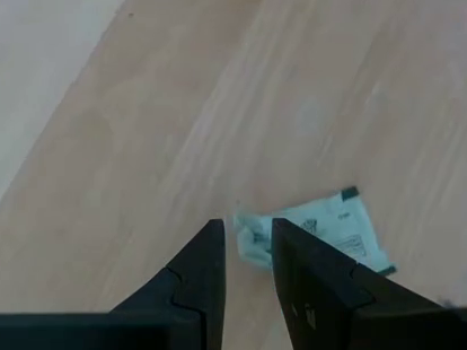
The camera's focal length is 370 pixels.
Tell me the along-axis distance from the gripper's tips to the small packet seen at 320,225. Tell me briefly.
Around 14 mm forward.
Which way, and how far, should the hand shift sideways to be centered on the small packet seen at 320,225? Tell me briefly.
Looks like 27 mm right.
